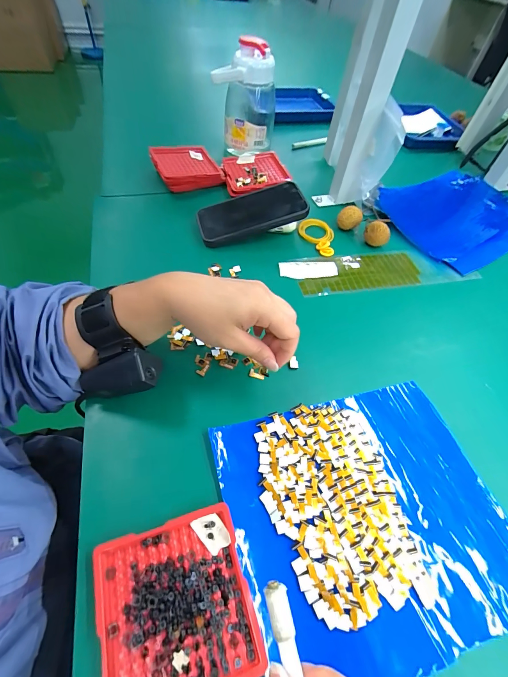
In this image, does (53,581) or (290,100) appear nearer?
(53,581)

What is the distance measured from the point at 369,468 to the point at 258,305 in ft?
0.586

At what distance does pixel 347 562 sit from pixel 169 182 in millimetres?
520

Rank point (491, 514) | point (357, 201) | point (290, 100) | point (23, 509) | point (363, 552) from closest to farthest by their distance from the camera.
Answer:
point (23, 509)
point (363, 552)
point (491, 514)
point (357, 201)
point (290, 100)

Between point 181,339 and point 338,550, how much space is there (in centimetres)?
24.0

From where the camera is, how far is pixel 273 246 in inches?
17.71

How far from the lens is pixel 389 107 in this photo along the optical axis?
429mm

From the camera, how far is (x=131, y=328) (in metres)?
0.261

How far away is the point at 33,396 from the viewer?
0.862 feet

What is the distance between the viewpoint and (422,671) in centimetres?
20.1

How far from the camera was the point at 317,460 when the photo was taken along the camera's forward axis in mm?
273

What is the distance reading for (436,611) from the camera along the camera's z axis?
220 mm

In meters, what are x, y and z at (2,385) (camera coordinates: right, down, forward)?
(-0.215, 0.041, 0.247)

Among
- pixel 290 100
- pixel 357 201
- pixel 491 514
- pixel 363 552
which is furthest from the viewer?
pixel 290 100

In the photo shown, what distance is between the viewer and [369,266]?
0.586 m

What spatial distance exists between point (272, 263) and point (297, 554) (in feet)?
1.103

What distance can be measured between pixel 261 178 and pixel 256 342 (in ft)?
1.210

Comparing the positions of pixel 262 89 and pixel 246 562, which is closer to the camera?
pixel 246 562

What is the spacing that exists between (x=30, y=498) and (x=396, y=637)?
0.933 feet

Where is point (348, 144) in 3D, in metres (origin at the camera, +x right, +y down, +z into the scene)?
(0.141, -0.291, 0.463)

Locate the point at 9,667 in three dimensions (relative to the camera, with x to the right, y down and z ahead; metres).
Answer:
(-0.153, 0.207, 0.179)

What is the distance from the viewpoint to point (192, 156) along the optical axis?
531 mm

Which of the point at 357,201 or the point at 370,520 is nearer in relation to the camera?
the point at 370,520
